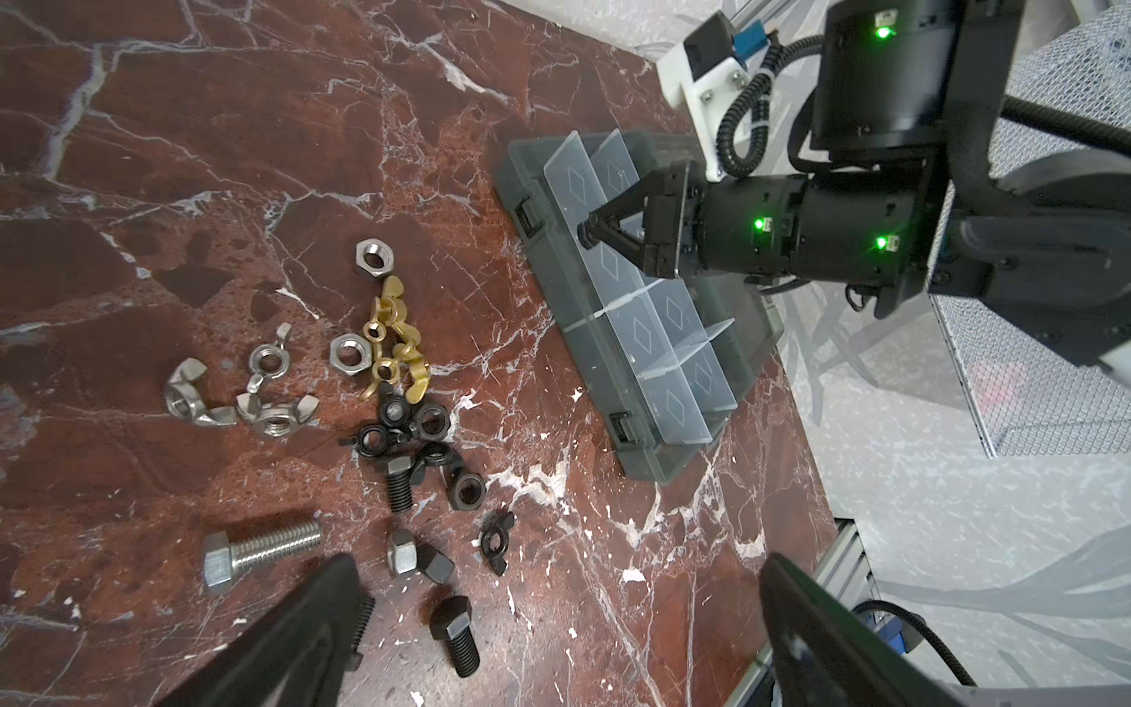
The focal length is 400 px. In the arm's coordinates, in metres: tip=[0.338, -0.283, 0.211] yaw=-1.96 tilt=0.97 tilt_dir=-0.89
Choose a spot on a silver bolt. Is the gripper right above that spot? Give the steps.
Silver bolt: at (230, 558)
Spot straight below the gripper: (373, 533)
Gap right in the image: about -0.068 m
Gap up in the image: about -0.006 m
Image right, in the arm's axes = (cos(yaw), sin(yaw)) = (cos(-1.96), sin(-1.96)) = (-0.379, -0.925)
Image up, in the arm's axes = (-sin(yaw), cos(yaw)) = (0.925, -0.379)
Move = gap right * image right + gap up * image up = -0.068 * (-0.379, -0.925) + (-0.006) * (0.925, -0.379) = (0.020, 0.065) m
Goal = tip + move = (0.338, -0.283) + (0.020, 0.065) = (0.358, -0.218) m
Length of the move = sqrt(0.020^2 + 0.065^2) = 0.068 m
Lined up (within 0.02 m)? 0.068 >= 0.02, so no
